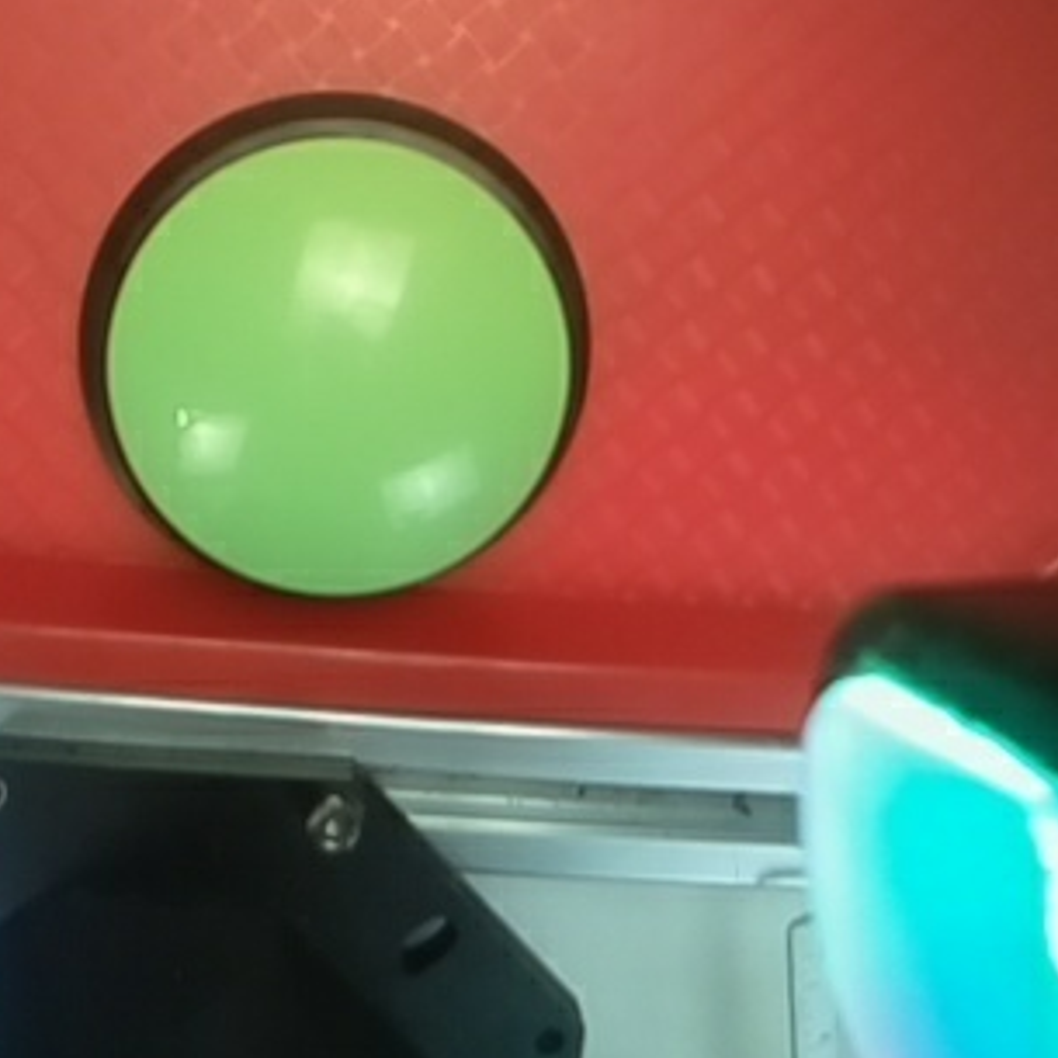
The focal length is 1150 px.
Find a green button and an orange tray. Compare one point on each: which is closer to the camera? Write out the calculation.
Green button: pixel (345, 372), depth ≈ 17.2 cm
Orange tray: pixel (889, 67), depth ≈ 20.5 cm
Depths: 17.2 < 20.5
Closer to the camera: green button
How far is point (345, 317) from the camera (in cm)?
17.1
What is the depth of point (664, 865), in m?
0.20
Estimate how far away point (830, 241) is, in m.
0.21
